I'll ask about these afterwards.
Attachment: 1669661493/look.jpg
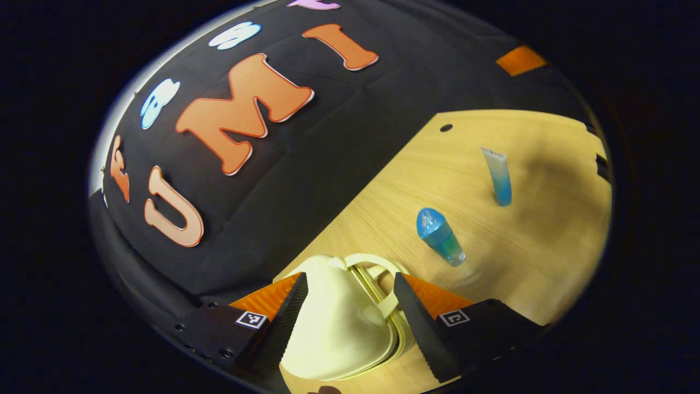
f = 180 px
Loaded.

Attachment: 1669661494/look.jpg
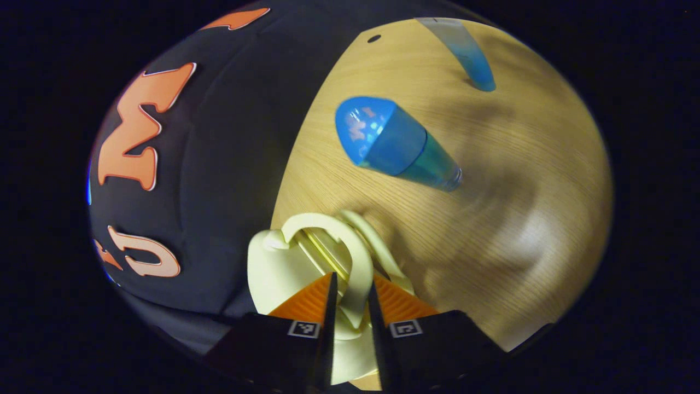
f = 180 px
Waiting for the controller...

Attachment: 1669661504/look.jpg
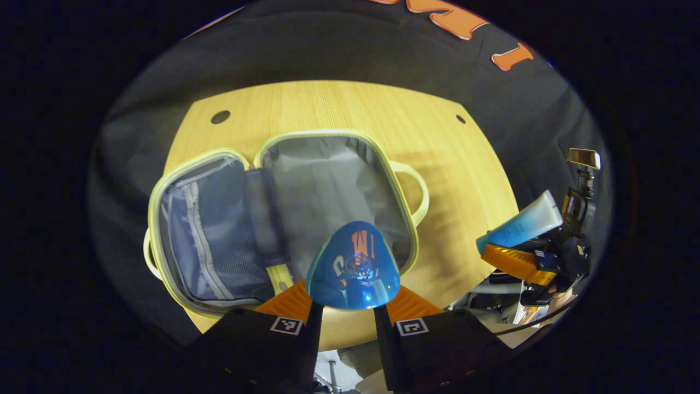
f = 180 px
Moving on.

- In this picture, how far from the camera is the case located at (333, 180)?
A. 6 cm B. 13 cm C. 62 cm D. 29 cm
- D
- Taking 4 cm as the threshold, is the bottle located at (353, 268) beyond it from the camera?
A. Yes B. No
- A
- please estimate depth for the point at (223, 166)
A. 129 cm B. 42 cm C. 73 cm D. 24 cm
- D
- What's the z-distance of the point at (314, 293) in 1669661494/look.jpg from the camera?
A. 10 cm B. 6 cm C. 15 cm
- A
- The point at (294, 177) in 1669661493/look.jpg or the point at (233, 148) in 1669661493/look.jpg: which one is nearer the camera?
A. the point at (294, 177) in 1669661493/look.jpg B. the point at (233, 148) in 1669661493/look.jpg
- B
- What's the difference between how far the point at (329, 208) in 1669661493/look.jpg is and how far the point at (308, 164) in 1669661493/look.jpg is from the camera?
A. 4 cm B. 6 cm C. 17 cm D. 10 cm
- D
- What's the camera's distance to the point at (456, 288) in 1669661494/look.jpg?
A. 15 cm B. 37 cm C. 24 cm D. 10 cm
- A
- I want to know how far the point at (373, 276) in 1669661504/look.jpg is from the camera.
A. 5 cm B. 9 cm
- B
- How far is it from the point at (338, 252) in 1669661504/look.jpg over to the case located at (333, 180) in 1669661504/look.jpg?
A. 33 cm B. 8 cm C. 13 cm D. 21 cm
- D
